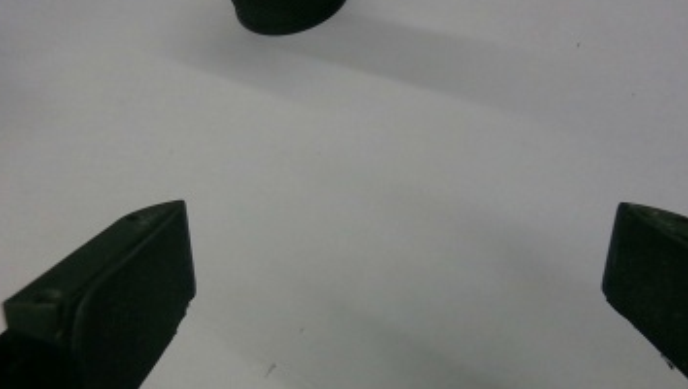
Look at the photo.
**Question:** Between the point at (203, 59) and the point at (677, 35), which is further from where the shot was taken?
**Answer:** The point at (203, 59) is the farther one.

**Question:** What's the camera depth reading for the point at (393, 201)?
**Answer:** 7.8 inches.

**Question:** What depth does the camera see the point at (181, 267) at?
**Answer:** Maybe 3.3 inches.

**Question:** What's the distance from my viewpoint to the point at (508, 277)?
**Answer:** It's roughly 6.6 inches from the lens.

**Question:** So how far away from us is the point at (348, 109) in this picture?
**Answer:** 9.2 inches, roughly.

**Question:** how far is the point at (203, 59) from the point at (677, 35) in real life
**Answer:** Looks like 11.0 inches.

